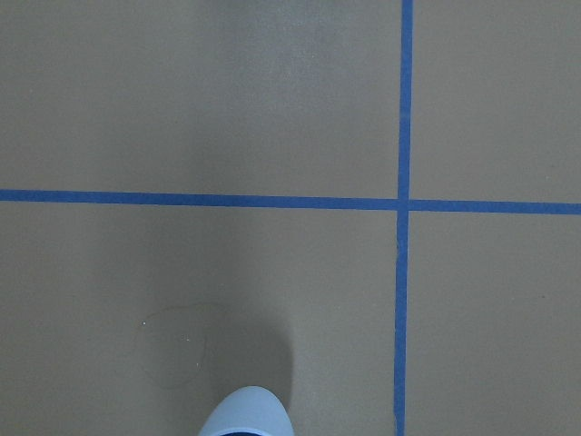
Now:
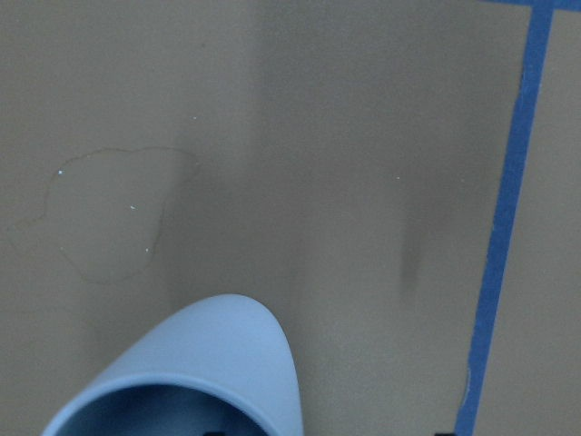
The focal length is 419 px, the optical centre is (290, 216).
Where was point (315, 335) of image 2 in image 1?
[302, 406]
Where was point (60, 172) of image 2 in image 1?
[144, 323]
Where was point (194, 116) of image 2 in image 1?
[221, 284]
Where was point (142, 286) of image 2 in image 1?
[195, 387]
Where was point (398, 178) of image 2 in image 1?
[339, 307]
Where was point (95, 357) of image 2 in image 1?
out of view
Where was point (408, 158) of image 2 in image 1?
[343, 295]
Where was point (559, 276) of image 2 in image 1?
[437, 354]
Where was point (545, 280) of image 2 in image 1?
[430, 357]
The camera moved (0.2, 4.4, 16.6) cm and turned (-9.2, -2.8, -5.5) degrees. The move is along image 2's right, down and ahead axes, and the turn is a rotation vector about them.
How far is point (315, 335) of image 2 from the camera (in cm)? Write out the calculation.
Same point in image 1: (302, 406)
Lens distortion: small
Corrected for the turn = (302, 406) rotated by (9.2, 2.8, 5.5) degrees = (307, 331)
Parallax in x = 307 − 315 = -8 px, too small to triangulate
Depth ≈ 21.9 cm
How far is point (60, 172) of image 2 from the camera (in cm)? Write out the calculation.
Same point in image 1: (144, 323)
Lens distortion: small
Corrected for the turn = (144, 323) rotated by (9.2, 2.8, 5.5) degrees = (164, 240)
Parallax in x = 164 − 60 = 104 px
Pixels from centre = 164 − 290 = -126 px
Depth = (focal length × move right − pixels from centre × move ahead) ÷ parallax = (419 × 0.2 − (-126) × 16.6) ÷ 104 = (83.8 − (-2091.6)) ÷ 104 = 2175.4 ÷ 104 = 20.9 cm
